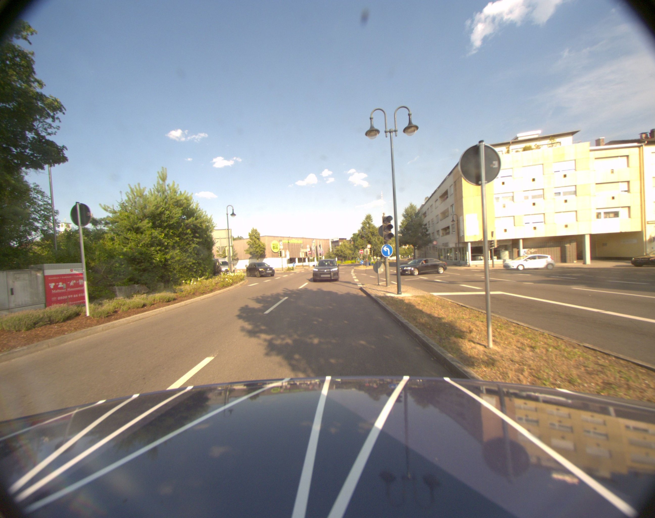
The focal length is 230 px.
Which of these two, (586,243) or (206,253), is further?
(586,243)

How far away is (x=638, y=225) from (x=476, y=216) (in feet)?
54.0

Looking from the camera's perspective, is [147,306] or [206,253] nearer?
[147,306]

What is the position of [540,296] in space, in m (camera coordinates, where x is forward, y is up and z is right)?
(8.68, -1.33, 8.00)

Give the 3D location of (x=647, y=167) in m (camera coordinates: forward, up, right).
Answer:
(24.76, 10.13, 34.27)

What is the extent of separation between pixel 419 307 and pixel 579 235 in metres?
37.3

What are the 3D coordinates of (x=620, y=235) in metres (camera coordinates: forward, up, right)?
(27.04, 3.10, 34.25)

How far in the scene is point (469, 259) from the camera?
2964 centimetres

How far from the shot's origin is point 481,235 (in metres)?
27.5

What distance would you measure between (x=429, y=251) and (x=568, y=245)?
81.4 feet

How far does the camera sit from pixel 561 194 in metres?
25.6

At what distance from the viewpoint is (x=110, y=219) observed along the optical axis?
37.3 ft

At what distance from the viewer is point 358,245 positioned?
174 ft

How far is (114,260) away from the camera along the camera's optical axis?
36.2 ft

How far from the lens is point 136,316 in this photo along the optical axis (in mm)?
6794

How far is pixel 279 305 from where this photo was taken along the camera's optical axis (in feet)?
28.3

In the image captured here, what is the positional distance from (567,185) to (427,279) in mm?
23439

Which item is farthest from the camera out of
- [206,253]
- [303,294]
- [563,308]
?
[206,253]

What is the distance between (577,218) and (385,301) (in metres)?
31.3

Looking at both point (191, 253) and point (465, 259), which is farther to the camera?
point (465, 259)

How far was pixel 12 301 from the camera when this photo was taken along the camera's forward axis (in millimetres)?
6635

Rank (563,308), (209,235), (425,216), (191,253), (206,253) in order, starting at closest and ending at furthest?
(563,308), (191,253), (206,253), (209,235), (425,216)

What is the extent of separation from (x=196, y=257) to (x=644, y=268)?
3681 centimetres
